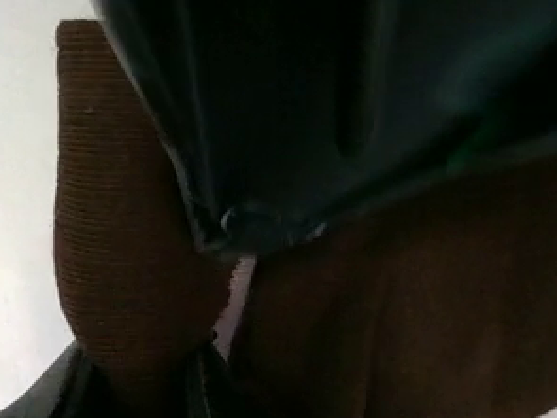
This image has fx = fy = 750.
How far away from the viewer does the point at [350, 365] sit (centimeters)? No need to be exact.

It's about 15 cm away.

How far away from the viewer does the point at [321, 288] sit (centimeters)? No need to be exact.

It's about 15 cm away.

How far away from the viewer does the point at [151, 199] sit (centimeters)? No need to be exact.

It's about 12 cm away.

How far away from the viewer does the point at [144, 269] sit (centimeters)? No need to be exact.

It's about 12 cm away.

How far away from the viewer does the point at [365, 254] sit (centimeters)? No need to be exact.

It's about 14 cm away.

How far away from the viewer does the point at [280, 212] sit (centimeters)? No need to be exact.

It's about 11 cm away.

